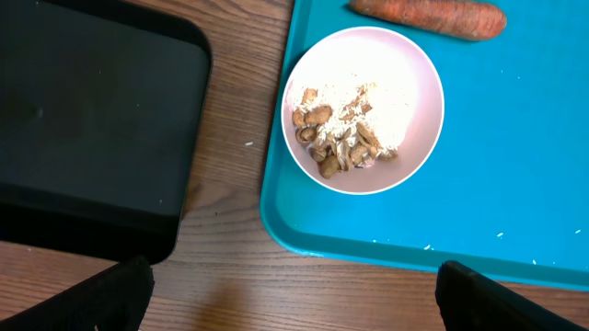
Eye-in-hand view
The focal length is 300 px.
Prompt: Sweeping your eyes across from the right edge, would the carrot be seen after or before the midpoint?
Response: Before.

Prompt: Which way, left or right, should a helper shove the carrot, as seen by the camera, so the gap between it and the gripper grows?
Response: Right.

